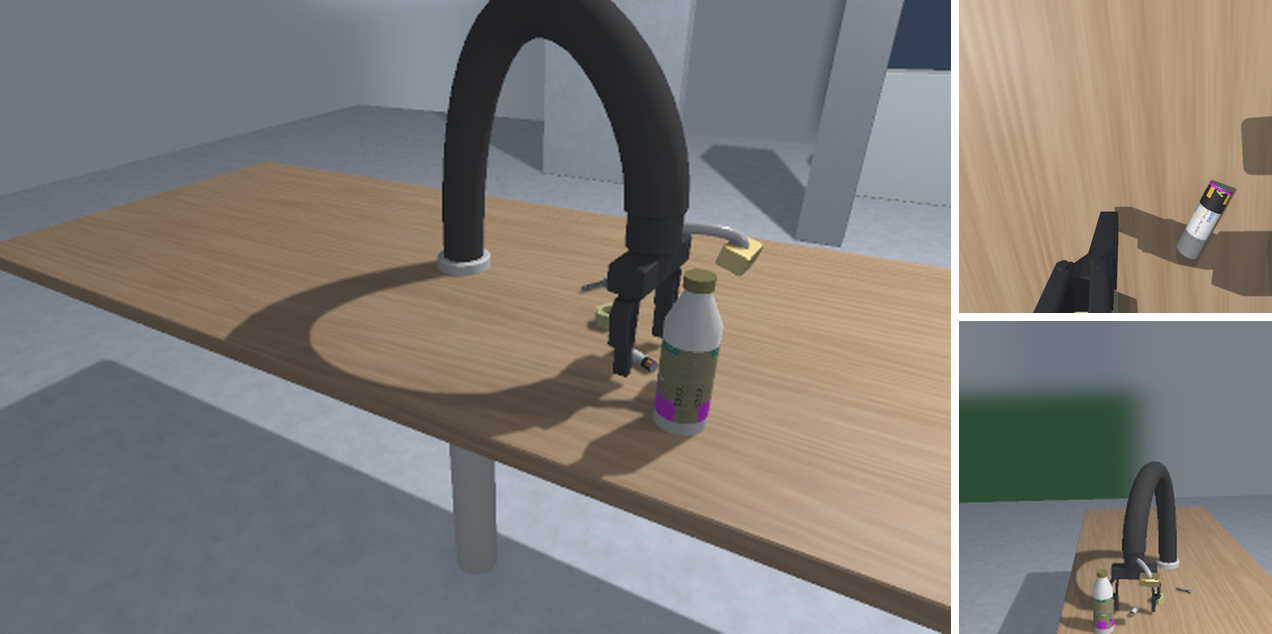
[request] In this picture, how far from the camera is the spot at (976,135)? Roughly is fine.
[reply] ~0.14 m
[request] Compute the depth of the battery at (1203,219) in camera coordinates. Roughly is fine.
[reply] ~0.14 m
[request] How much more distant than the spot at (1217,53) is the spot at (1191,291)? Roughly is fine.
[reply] ~0.05 m
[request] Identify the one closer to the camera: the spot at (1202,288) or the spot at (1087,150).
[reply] the spot at (1087,150)
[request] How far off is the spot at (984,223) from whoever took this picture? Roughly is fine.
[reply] ~0.16 m
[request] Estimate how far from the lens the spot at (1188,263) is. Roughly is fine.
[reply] ~0.16 m
